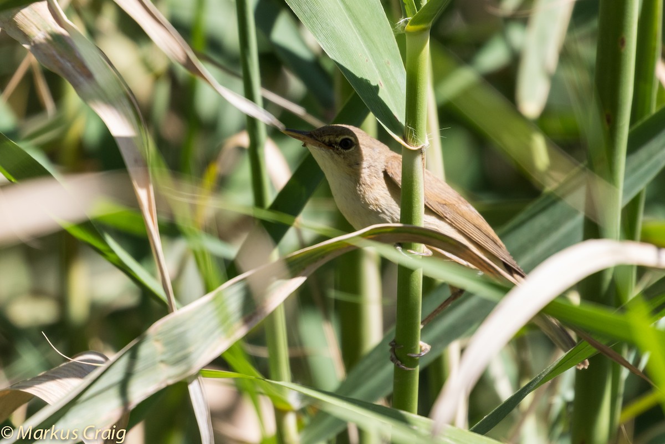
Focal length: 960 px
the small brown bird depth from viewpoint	13.4 inches
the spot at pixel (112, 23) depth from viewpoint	17.5 inches
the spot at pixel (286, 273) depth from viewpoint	9.6 inches
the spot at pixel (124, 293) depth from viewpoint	17.2 inches
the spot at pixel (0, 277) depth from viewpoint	17.2 inches
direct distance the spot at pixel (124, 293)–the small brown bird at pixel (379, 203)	6.0 inches
